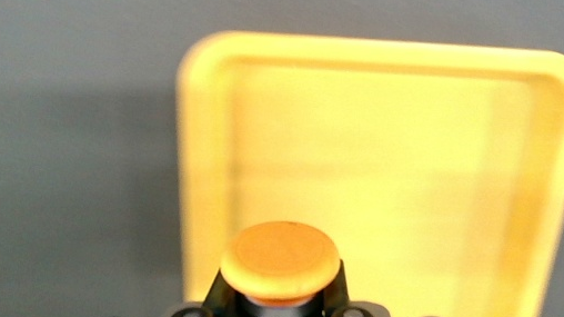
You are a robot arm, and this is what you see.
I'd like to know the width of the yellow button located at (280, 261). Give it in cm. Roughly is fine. ~4 centimetres
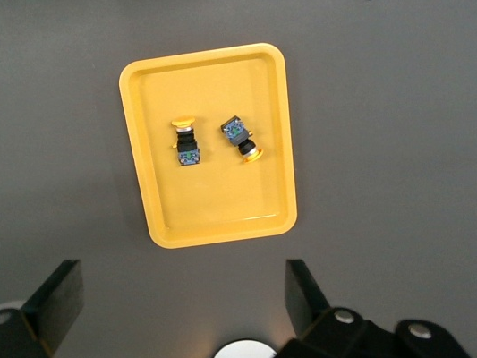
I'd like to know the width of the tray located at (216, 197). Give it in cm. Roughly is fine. ~27 centimetres
